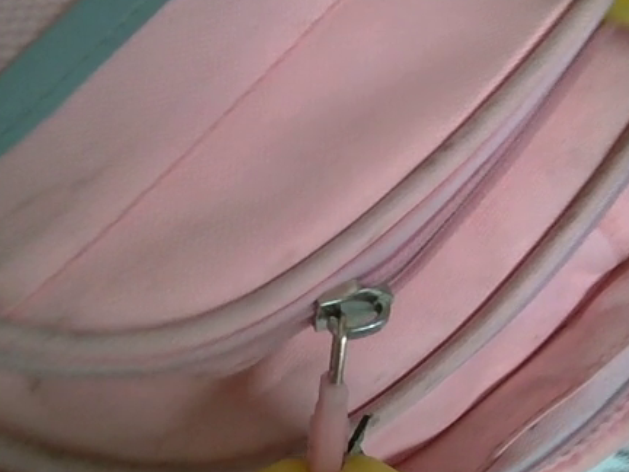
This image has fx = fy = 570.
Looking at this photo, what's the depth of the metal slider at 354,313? 3.7 inches
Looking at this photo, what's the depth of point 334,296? 3.7 inches
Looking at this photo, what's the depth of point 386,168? 3.7 inches
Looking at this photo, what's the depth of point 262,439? 4.1 inches
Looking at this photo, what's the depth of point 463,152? 3.7 inches
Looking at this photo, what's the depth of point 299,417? 4.1 inches
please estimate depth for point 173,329 3.6 inches
